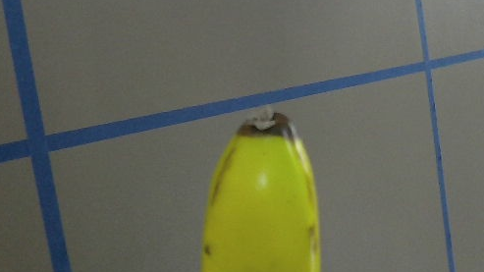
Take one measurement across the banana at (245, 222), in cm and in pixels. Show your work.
True span ≈ 3.2 cm
Opposite edges: (205, 222), (317, 222)
Apparent span = 317 − 205 = 112 px
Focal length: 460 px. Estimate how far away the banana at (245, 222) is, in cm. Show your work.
Depth = focal length × true span / apparent span = 460 × 3.2 / 112 = 13.1 cm
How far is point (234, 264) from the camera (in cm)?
12.2
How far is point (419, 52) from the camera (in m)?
0.482
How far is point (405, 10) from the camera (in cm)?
46.9
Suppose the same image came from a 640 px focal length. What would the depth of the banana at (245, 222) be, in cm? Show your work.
Depth = focal length × true span / apparent span = 640 × 3.2 / 112 = 18.3 cm
